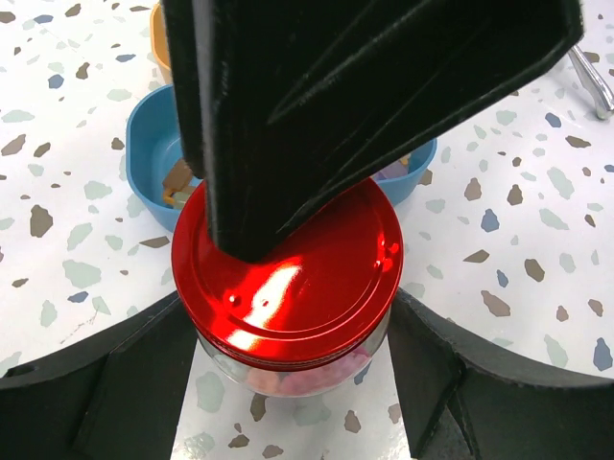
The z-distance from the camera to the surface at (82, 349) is 3.3 inches.
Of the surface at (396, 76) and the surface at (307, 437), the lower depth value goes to the surface at (396, 76).
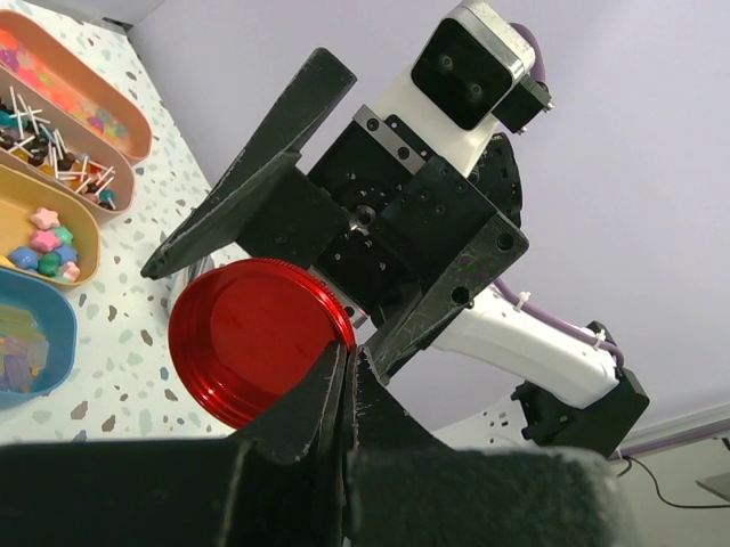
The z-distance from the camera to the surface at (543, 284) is 28.0 inches.
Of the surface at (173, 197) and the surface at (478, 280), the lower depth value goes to the surface at (478, 280).
